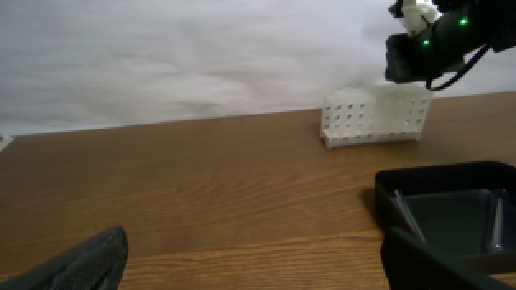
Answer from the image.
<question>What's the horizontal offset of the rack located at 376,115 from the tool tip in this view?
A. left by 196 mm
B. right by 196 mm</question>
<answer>B</answer>
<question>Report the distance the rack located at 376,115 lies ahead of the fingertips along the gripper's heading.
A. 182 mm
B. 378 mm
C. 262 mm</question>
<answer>B</answer>
